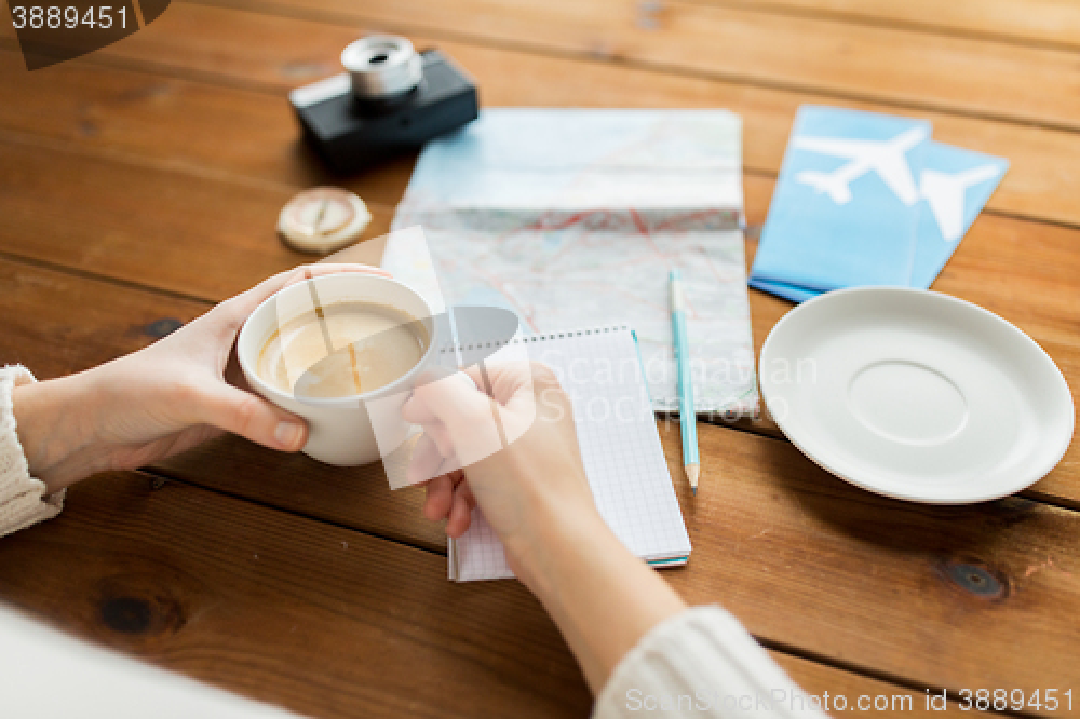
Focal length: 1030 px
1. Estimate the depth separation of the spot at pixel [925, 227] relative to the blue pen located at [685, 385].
About 8.9cm.
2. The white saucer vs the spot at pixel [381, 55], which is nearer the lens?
The white saucer.
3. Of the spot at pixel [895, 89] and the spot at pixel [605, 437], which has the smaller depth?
The spot at pixel [605, 437].
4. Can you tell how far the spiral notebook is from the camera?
About 49.3cm.
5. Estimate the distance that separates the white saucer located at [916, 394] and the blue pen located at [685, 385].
About 11.1cm.
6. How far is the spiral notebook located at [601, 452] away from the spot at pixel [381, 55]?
About 31.7cm.
